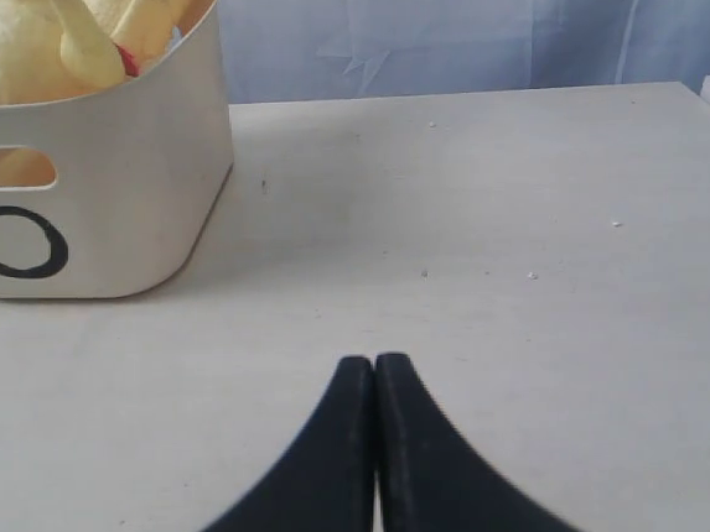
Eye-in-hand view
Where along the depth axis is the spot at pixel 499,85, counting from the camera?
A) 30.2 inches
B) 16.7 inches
A
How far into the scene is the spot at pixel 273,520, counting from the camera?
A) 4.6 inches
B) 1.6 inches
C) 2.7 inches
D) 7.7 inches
C
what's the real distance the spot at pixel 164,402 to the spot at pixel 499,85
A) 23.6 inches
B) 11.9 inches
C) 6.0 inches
A
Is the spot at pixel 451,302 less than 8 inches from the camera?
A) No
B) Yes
A
